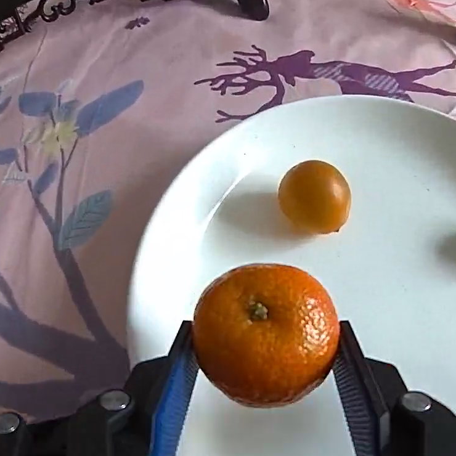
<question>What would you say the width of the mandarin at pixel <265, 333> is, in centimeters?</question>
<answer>Roughly 4.3 centimeters.</answer>
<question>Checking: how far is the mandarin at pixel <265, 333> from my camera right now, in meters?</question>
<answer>I'd estimate 0.100 meters.</answer>
